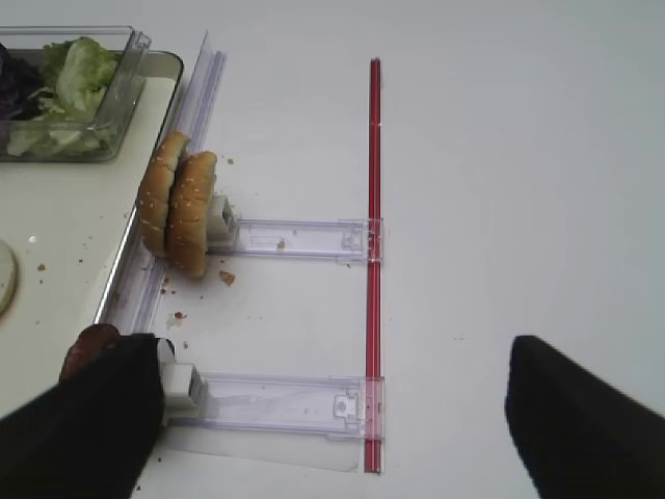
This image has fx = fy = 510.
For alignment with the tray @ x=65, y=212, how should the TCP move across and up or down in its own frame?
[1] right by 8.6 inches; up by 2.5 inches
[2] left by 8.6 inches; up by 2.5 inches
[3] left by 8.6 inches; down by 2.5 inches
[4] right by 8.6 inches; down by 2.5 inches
[3]
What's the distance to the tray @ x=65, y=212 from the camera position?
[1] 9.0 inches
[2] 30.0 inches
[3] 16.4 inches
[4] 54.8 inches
[3]
